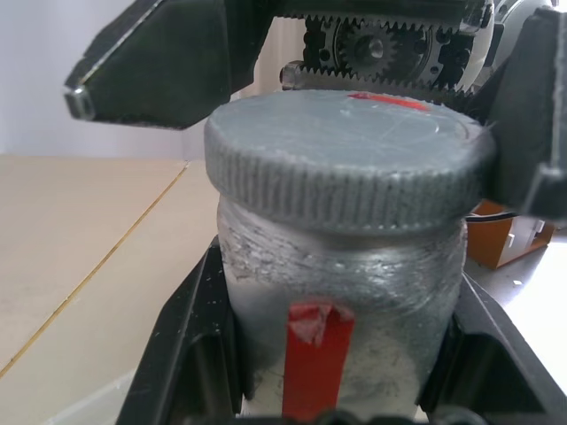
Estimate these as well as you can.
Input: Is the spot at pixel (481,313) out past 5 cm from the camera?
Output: yes
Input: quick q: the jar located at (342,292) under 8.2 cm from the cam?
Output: yes
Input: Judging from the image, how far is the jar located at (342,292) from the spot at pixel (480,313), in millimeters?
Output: 29
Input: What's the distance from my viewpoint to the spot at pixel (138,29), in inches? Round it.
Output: 2
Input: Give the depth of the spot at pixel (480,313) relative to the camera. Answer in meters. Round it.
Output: 0.06
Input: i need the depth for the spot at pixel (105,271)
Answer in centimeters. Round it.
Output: 34
